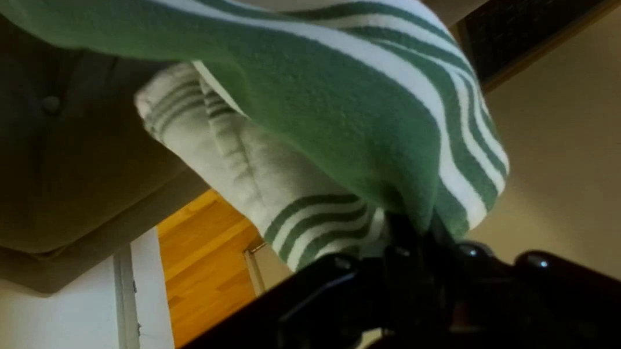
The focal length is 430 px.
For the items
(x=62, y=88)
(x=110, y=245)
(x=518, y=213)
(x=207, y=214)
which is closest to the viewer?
(x=62, y=88)

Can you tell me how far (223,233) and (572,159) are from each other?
1.362m

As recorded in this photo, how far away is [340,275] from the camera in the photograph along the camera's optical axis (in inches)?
4.46

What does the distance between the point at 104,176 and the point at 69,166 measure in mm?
36

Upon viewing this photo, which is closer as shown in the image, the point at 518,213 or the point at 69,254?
the point at 69,254

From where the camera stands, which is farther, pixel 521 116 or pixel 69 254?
pixel 521 116

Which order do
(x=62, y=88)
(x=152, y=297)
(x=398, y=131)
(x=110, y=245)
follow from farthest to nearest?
(x=152, y=297) > (x=110, y=245) > (x=62, y=88) > (x=398, y=131)

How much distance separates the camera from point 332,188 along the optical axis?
17.2 cm

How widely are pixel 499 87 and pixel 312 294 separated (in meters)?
1.770

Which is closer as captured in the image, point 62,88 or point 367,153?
point 367,153

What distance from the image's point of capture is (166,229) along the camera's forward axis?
169.6cm

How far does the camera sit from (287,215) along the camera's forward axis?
17.5cm

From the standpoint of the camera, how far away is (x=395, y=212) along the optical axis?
154mm

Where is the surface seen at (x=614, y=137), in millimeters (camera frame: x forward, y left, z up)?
(1406, -1048, 129)

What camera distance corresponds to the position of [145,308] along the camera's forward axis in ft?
2.155

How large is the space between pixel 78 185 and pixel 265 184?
1.211 ft

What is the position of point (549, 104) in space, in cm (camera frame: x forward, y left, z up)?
(154.5, -89.4, 26.4)

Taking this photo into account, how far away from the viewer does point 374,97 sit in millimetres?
138

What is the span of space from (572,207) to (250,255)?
1.290m

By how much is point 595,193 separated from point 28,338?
1.544 metres

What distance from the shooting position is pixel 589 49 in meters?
1.560

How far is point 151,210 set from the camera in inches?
20.75

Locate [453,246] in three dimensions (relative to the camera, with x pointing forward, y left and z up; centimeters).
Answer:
(12.8, -4.4, -2.2)
